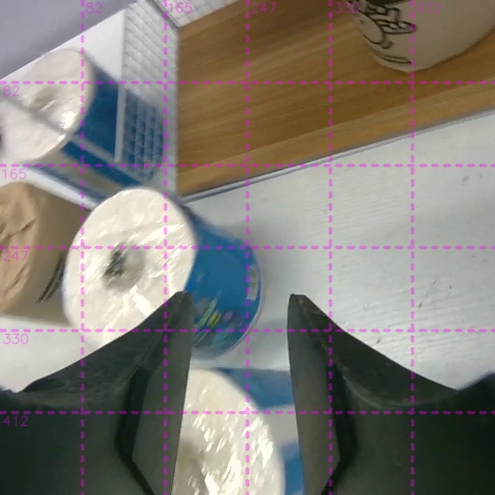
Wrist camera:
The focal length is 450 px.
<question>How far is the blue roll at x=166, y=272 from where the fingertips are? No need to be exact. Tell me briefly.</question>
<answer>The gap is 5 in.</answer>
